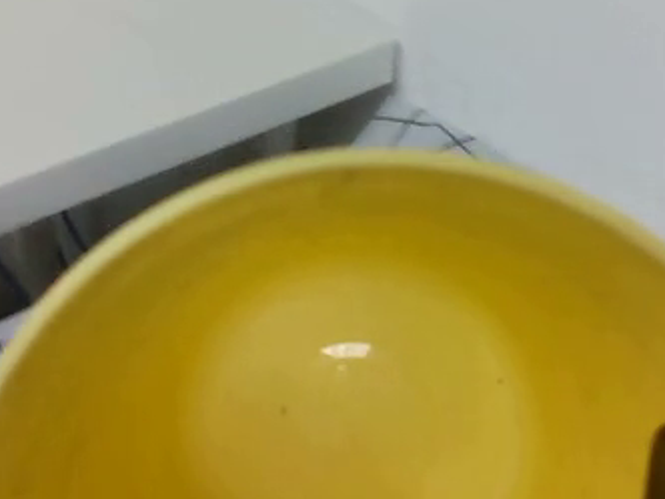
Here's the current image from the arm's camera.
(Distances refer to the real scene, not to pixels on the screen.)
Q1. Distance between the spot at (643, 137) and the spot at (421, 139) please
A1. I get 13.9 cm.

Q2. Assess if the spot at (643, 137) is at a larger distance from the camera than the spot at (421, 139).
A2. no

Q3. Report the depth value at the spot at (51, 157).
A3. 56.3 cm from the camera.

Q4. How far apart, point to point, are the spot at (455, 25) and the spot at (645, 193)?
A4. About 13.0 cm.

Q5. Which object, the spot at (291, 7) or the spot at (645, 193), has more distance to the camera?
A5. The spot at (291, 7) lies farther out.

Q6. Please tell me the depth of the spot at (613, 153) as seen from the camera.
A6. About 58.4 cm.

